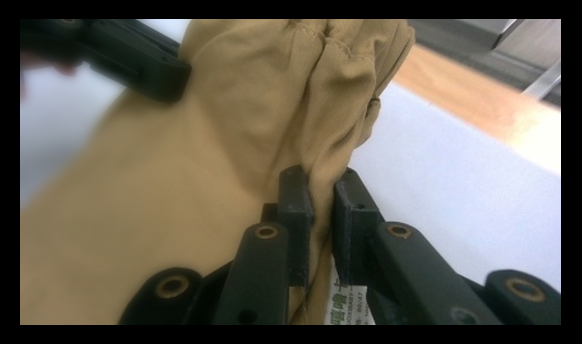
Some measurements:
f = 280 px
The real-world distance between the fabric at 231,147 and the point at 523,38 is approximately 183.8cm.
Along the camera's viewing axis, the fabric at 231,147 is 12.2cm out.
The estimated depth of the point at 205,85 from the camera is 12.0cm.
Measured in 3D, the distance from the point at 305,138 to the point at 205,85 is 5.5cm.
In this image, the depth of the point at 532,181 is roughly 19.9cm.
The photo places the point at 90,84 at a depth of 28.4cm.
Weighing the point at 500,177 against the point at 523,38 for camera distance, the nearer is the point at 500,177.
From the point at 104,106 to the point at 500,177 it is 34.5cm.
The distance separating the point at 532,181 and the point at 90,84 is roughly 40.2cm.
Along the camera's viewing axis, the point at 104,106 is 26.4cm out.
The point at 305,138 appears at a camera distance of 9.5cm.
